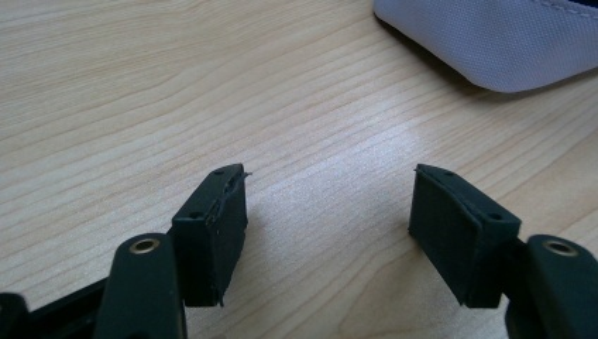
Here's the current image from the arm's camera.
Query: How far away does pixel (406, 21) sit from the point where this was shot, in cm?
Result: Around 14.3 cm.
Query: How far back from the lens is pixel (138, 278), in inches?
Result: Its depth is about 2.2 in.
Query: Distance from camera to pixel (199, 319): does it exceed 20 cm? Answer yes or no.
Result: No
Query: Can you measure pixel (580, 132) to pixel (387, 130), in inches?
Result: Estimated: 3.2 in.
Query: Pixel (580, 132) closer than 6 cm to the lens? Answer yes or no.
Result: No
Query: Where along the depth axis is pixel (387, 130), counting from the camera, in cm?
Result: Close to 12.8 cm.
